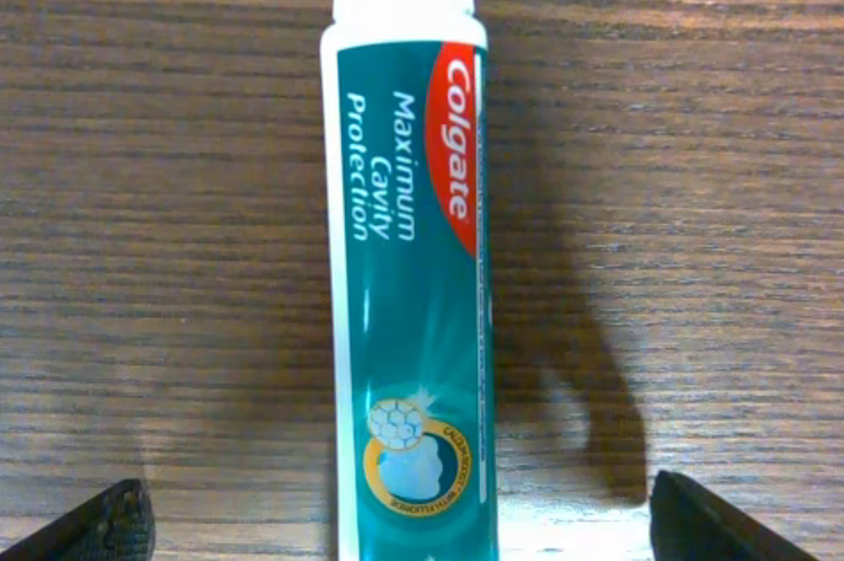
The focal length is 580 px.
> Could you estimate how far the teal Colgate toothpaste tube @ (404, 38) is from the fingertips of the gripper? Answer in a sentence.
The Euclidean distance from the gripper fingertips to the teal Colgate toothpaste tube @ (404, 38) is 7.1 centimetres.
